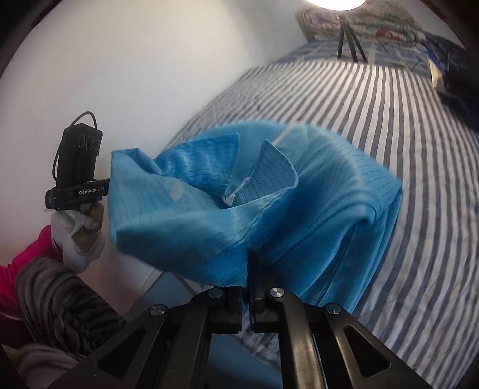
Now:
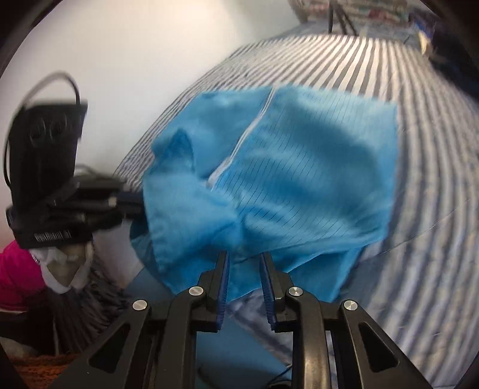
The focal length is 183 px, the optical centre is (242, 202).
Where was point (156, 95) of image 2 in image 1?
[165, 119]
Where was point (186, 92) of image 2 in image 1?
[196, 118]
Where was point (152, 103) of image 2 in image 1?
[161, 128]
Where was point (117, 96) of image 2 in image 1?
[125, 119]
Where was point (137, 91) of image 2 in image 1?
[146, 115]
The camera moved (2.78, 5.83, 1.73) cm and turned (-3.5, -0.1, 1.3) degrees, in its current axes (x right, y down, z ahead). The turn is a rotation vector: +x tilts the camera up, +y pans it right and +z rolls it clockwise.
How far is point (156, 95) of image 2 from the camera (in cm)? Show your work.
In image 1: (165, 119)
Lens distortion: too large to triangulate
Depth by eye ~ 45.5 cm
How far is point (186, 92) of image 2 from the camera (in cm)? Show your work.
In image 1: (196, 118)
Lens distortion: too large to triangulate
Depth by eye ~ 48.6 cm
